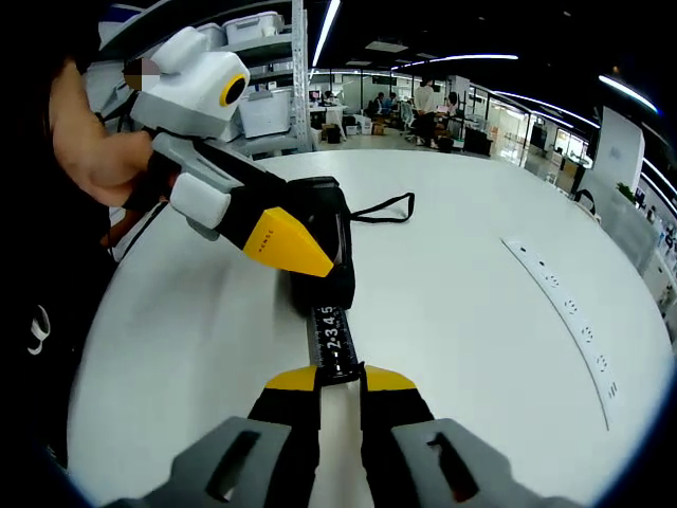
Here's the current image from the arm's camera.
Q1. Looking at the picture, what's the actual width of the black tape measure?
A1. 2.5cm

